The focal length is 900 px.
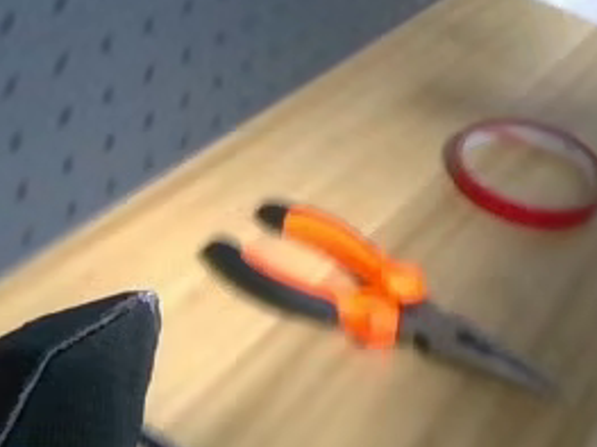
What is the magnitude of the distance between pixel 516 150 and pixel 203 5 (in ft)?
0.67

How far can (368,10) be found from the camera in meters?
0.55

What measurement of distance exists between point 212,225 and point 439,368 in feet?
0.42

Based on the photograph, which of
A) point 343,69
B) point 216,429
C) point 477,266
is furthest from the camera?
point 343,69

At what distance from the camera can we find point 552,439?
35.9 cm

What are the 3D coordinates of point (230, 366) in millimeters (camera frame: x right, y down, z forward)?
(-27, 58, 367)

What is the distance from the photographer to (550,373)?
386 mm

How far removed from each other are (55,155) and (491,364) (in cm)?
20.0

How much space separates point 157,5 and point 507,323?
208 millimetres

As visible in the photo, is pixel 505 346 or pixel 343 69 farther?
pixel 343 69

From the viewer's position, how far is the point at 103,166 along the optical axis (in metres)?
0.41

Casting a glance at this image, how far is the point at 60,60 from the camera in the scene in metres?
0.35

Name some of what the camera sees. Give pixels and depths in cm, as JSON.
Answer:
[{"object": "tape", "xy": [527, 173], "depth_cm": 49.8}]

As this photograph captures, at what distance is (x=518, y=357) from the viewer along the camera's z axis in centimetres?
37.3

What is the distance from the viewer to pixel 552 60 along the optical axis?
1.967 ft

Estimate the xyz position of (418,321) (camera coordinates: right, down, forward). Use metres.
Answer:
(0.052, 0.042, 0.382)

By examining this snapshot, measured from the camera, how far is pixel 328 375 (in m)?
0.37
